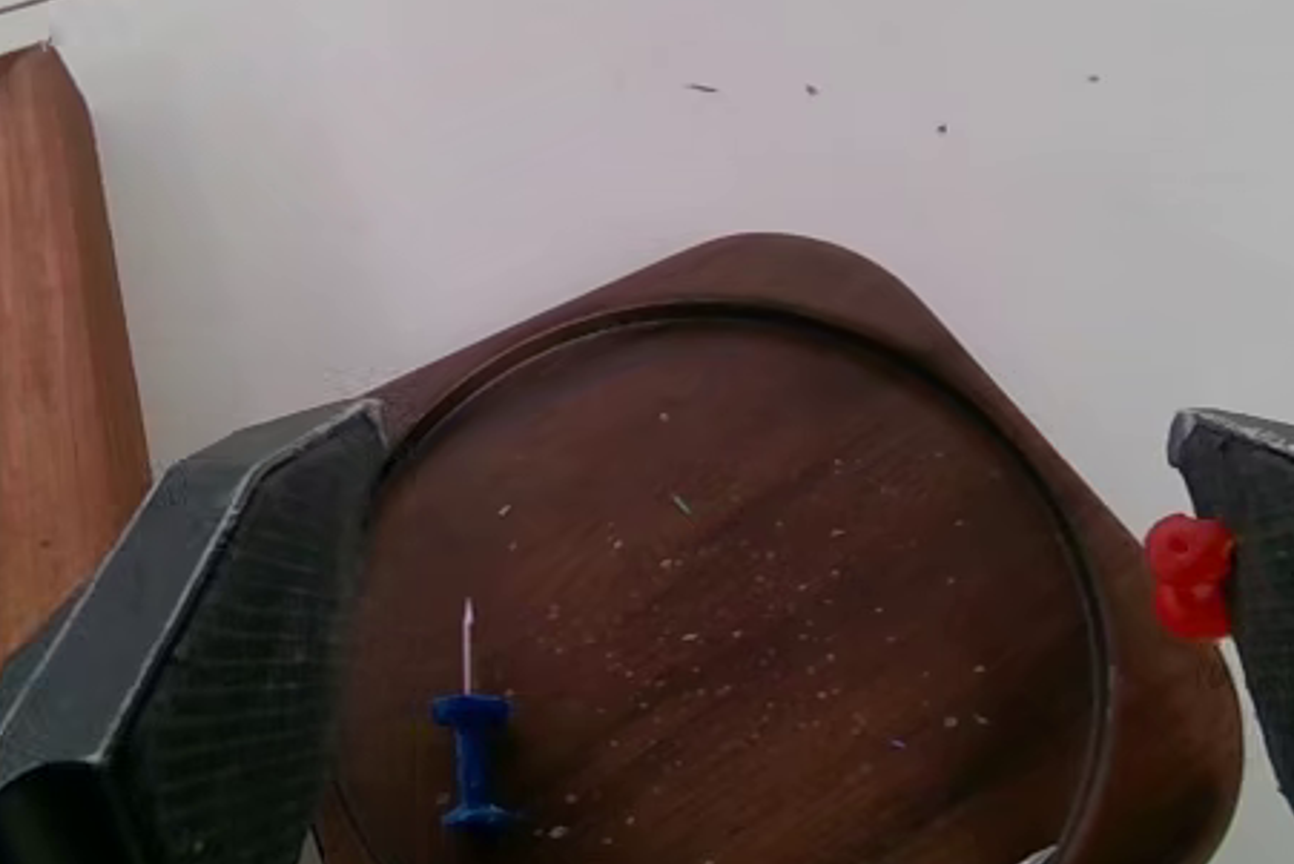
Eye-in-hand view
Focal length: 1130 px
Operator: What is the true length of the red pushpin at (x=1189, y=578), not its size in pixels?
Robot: 1.1 cm
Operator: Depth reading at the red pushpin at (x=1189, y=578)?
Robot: 9.7 cm
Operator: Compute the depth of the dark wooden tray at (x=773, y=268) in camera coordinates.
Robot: 15.8 cm
